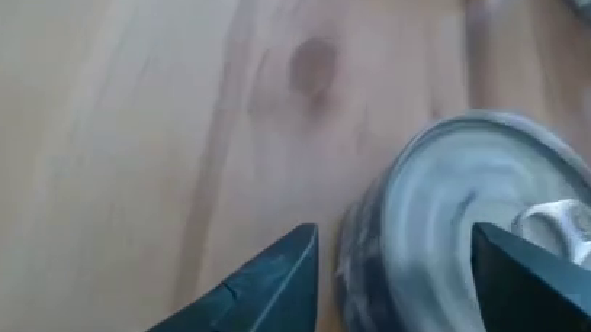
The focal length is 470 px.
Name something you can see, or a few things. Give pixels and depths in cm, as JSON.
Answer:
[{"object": "tin", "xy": [437, 248], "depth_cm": 11.4}]

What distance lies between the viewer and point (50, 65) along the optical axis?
0.444ft

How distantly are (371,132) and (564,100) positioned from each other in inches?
4.34

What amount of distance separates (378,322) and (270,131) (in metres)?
0.07

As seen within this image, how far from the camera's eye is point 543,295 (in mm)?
69

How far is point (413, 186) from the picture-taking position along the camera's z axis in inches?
4.70

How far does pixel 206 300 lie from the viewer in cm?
7.1

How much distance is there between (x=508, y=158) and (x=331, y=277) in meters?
0.06

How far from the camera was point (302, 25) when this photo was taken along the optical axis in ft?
0.56

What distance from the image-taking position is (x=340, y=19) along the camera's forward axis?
0.18 meters

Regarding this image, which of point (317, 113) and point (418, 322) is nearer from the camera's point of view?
point (418, 322)

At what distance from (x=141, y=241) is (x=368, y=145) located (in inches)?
2.98

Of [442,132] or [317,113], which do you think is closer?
[442,132]

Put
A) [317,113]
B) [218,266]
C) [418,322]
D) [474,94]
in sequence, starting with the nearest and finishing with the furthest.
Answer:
[418,322], [218,266], [317,113], [474,94]

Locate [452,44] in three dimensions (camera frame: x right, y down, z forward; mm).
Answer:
(67, -52, 196)

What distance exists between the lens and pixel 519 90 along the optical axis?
198mm

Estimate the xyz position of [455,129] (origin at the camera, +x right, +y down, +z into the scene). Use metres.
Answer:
(0.045, -0.010, 0.130)

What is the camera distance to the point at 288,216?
13.8 centimetres
